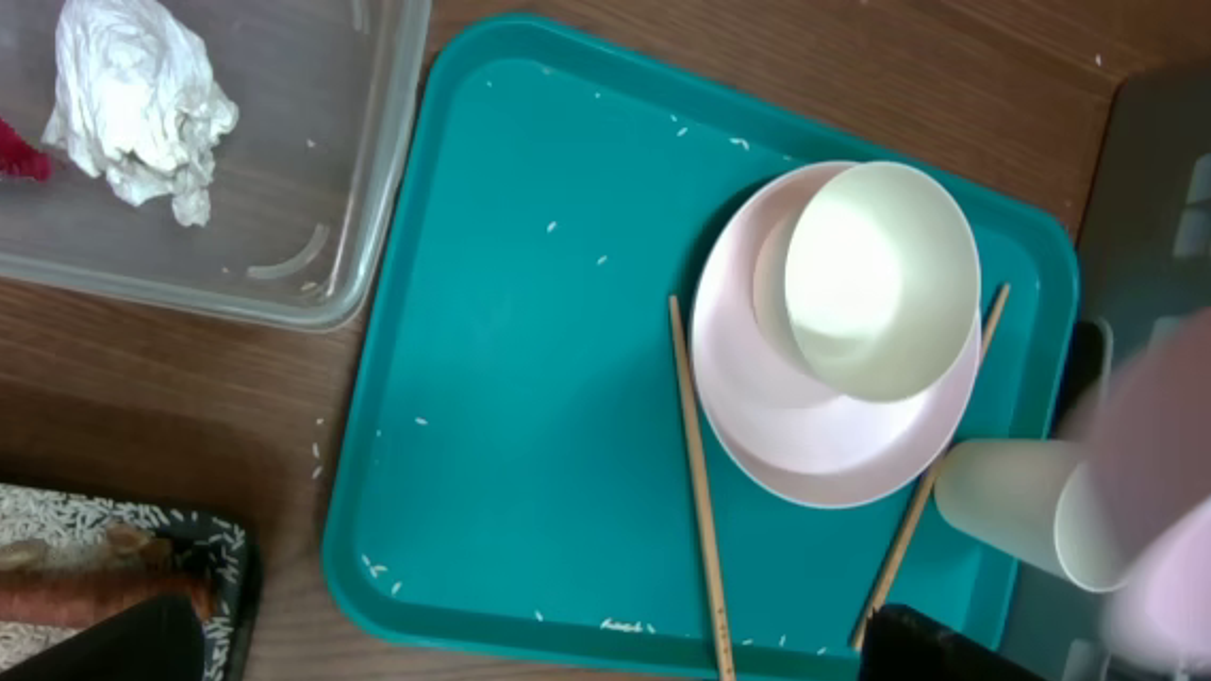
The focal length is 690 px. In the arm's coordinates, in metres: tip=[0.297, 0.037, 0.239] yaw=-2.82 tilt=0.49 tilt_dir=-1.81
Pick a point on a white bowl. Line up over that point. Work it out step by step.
White bowl: at (880, 290)
Spot straight below the gripper: (391, 430)
Offset right in the image ~ 0.269 m
Offset up in the image ~ 0.076 m
Image right, in the arm's axes = (cos(yaw), sin(yaw)) = (cos(-2.82), sin(-2.82)) = (-0.949, -0.316)
Image up, in the arm's axes = (-sin(yaw), cos(yaw)) = (0.316, -0.949)
Move = offset right * image right + offset up * image up = 0.269 * (-0.949, -0.316) + 0.076 * (0.316, -0.949) = (-0.231, -0.157) m
Target = tip + move = (0.297, 0.037) + (-0.231, -0.157) = (0.066, -0.120) m
Distance to move = sqrt((-0.231)**2 + (-0.157)**2) = 0.279 m
Lined up already (within 0.02 m)? 0.279 >= 0.02, so no
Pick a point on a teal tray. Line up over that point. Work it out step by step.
Teal tray: at (511, 535)
Spot straight below the gripper: (391, 430)
Offset right in the image ~ 0.060 m
Offset up in the image ~ -0.054 m
Image right, in the arm's axes = (cos(yaw), sin(yaw)) = (cos(-2.82), sin(-2.82)) = (-0.949, -0.316)
Image up, in the arm's axes = (-sin(yaw), cos(yaw)) = (0.316, -0.949)
Move = offset right * image right + offset up * image up = 0.060 * (-0.949, -0.316) + (-0.054) * (0.316, -0.949) = (-0.074, 0.032) m
Target = tip + move = (0.297, 0.037) + (-0.074, 0.032) = (0.223, 0.069) m
Distance to move = sqrt((-0.074)**2 + 0.032**2) = 0.081 m
Lined up already (within 0.02 m)? 0.081 >= 0.02, so no
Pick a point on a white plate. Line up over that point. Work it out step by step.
White plate: at (833, 450)
Spot straight below the gripper: (391, 430)
Offset right in the image ~ 0.247 m
Offset up in the image ~ -0.015 m
Image right, in the arm's axes = (cos(yaw), sin(yaw)) = (cos(-2.82), sin(-2.82)) = (-0.949, -0.316)
Image up, in the arm's axes = (-sin(yaw), cos(yaw)) = (0.316, -0.949)
Move = offset right * image right + offset up * image up = 0.247 * (-0.949, -0.316) + (-0.015) * (0.316, -0.949) = (-0.239, -0.064) m
Target = tip + move = (0.297, 0.037) + (-0.239, -0.064) = (0.058, -0.027) m
Distance to move = sqrt((-0.239)**2 + (-0.064)**2) = 0.247 m
Lined up already (within 0.02 m)? 0.247 >= 0.02, so no
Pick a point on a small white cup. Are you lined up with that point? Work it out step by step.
Small white cup: at (1016, 499)
Spot straight below the gripper: (391, 430)
Offset right in the image ~ 0.318 m
Offset up in the image ~ -0.035 m
Image right, in the arm's axes = (cos(yaw), sin(yaw)) = (cos(-2.82), sin(-2.82)) = (-0.949, -0.316)
Image up, in the arm's axes = (-sin(yaw), cos(yaw)) = (0.316, -0.949)
Move = offset right * image right + offset up * image up = 0.318 * (-0.949, -0.316) + (-0.035) * (0.316, -0.949) = (-0.313, -0.067) m
Target = tip + move = (0.297, 0.037) + (-0.313, -0.067) = (-0.016, -0.030) m
Distance to move = sqrt((-0.313)**2 + (-0.067)**2) = 0.320 m
Lined up (within 0.02 m)? 0.320 >= 0.02, so no
